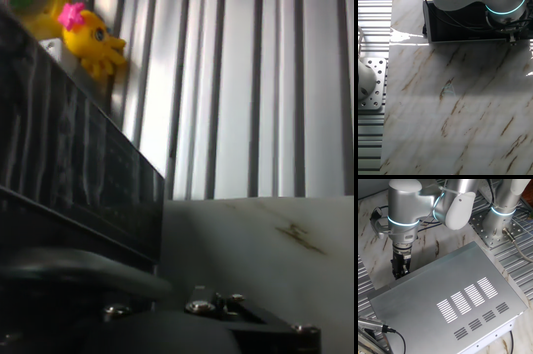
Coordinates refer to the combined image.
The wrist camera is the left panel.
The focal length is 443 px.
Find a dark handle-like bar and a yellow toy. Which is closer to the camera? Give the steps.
Dark handle-like bar: pixel (84, 271), depth ≈ 20.0 cm
Yellow toy: pixel (87, 39), depth ≈ 45.8 cm
Depths: 20.0 < 45.8
Answer: dark handle-like bar
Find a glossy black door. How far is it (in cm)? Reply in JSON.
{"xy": [53, 168], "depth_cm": 22.1}
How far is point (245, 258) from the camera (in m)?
0.379
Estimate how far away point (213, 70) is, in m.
0.455
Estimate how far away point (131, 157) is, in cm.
32.5
